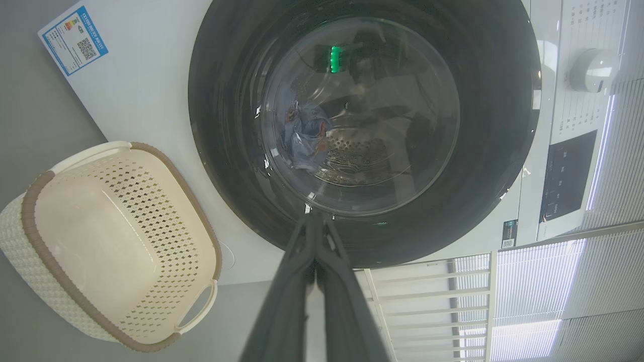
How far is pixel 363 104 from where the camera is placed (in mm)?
391

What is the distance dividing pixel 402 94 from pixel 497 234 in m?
0.321

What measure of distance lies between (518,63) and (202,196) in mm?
542

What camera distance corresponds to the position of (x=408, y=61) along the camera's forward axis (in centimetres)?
33.8

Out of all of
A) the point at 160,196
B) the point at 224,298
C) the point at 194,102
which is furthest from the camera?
the point at 224,298

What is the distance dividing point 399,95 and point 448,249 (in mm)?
324

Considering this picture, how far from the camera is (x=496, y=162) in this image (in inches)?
13.55

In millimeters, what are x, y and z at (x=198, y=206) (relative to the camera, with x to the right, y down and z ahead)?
(-249, 26, 484)

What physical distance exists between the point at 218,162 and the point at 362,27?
0.964 feet

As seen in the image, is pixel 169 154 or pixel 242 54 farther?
pixel 169 154

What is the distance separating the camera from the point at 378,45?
336mm

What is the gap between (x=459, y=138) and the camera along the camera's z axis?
1.174 ft

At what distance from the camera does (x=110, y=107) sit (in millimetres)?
410

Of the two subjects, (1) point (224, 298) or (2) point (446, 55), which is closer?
(2) point (446, 55)

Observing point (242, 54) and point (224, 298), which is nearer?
point (242, 54)

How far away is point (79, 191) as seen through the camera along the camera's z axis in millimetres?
410

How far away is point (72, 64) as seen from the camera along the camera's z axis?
1.242 ft

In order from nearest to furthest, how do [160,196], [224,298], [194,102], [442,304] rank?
[194,102] → [160,196] → [224,298] → [442,304]

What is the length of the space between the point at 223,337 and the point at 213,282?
0.975 ft

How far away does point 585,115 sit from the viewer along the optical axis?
347mm

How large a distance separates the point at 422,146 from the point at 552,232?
1.046 ft

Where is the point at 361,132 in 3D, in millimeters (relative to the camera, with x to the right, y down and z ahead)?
(65, -105, 416)

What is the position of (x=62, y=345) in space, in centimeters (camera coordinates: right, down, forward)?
(-39.2, 22.7, 33.7)
